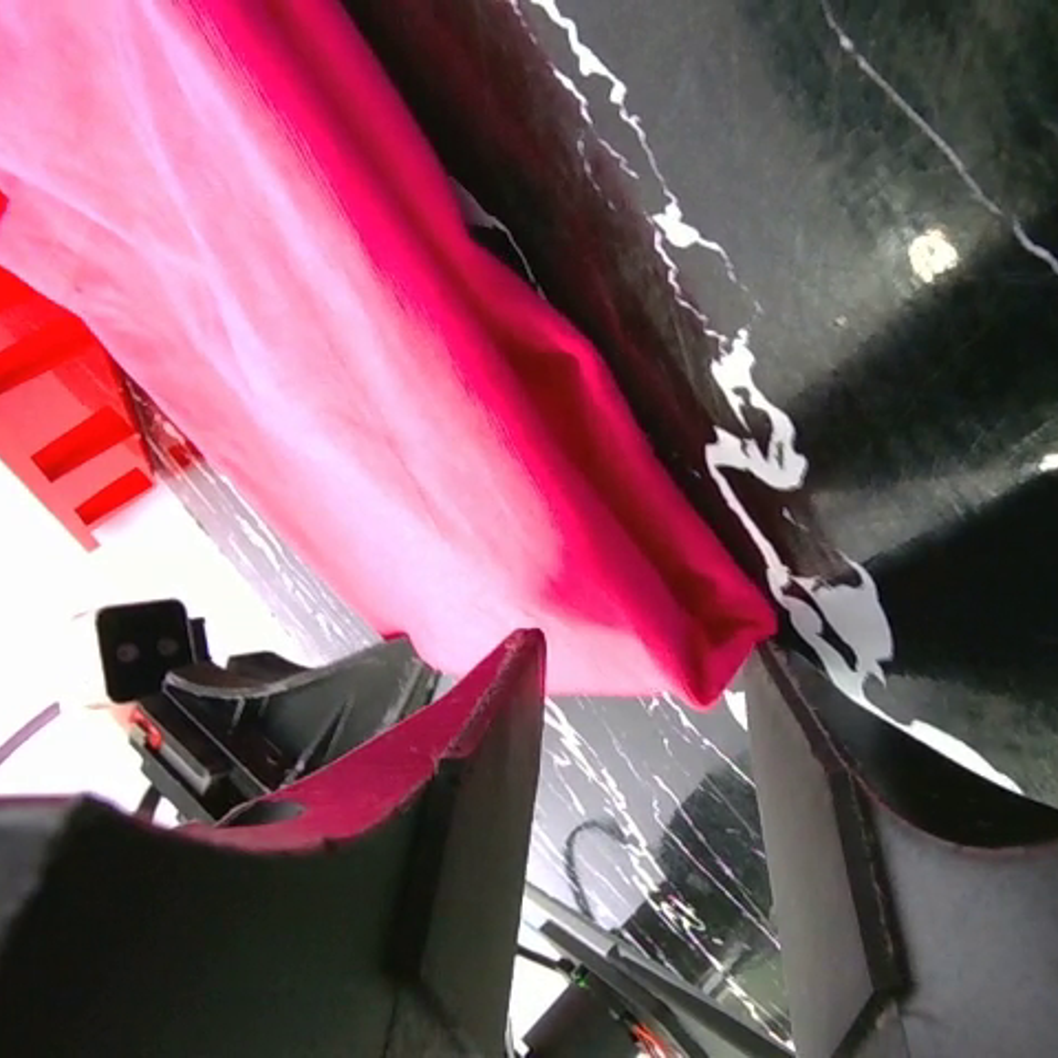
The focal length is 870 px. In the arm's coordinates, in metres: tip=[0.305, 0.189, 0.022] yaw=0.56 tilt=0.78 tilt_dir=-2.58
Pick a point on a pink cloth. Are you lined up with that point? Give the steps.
Pink cloth: pixel (221, 181)
Going straight down, the gripper lands at: (644, 650)
Offset right in the picture: about -0.077 m
Offset up in the picture: about 0.062 m
Picture right, in the arm's axes = (cos(yaw), sin(yaw)) = (cos(0.56), sin(0.56)) = (0.847, 0.531)
Picture up, in the arm's axes = (-sin(yaw), cos(yaw)) = (-0.531, 0.847)
Move = offset right * picture right + offset up * picture up = -0.077 * (0.847, 0.531) + 0.062 * (-0.531, 0.847) = (-0.098, 0.012) m
Goal = tip + move = (0.305, 0.189) + (-0.098, 0.012) = (0.207, 0.201) m
Distance to move = sqrt((-0.098)^2 + 0.012^2) = 0.099 m
Lined up (within 0.02 m)? 0.099 >= 0.02, so no
